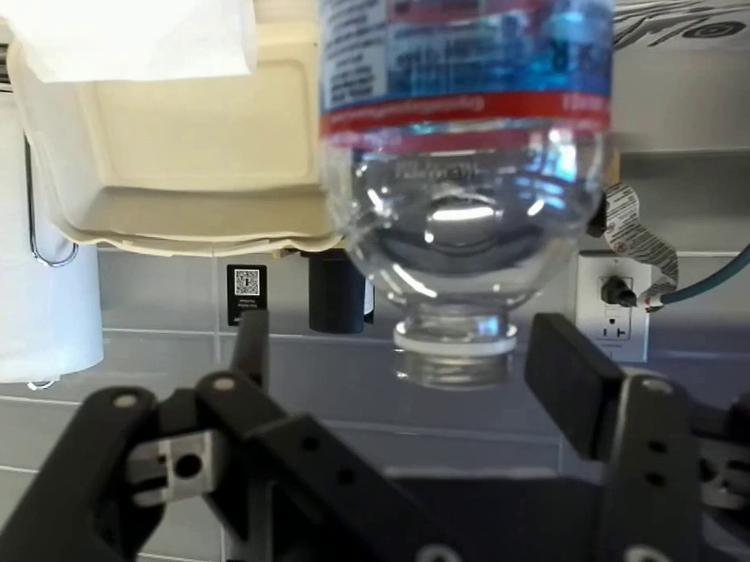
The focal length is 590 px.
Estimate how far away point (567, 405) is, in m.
0.142
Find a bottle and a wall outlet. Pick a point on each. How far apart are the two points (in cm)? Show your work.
Bottle: pixel (466, 68), depth ~ 10.7 cm
Wall outlet: pixel (612, 325), depth ~ 59.7 cm
Offset in the image plane ~ 31.0 cm
Depth offset = 59.7 - 10.7 = 49.0 cm
Total distance = sqrt(offset in the image plane**2 + depth offset**2) = sqrt(31.0**2 + 49.0**2) = 58.0 cm
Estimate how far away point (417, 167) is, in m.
0.116
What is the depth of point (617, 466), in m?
0.089
